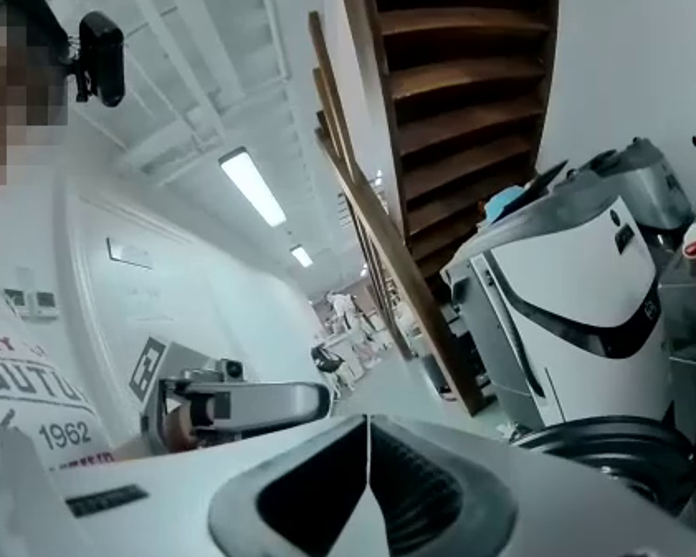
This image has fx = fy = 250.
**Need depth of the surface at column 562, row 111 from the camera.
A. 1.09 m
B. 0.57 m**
A.

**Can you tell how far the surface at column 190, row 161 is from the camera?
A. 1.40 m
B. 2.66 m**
A.

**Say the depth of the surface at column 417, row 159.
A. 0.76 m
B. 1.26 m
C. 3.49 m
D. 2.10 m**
B.

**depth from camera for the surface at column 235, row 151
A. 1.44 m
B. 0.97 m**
A.

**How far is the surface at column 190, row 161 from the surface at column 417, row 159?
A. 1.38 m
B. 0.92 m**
A.

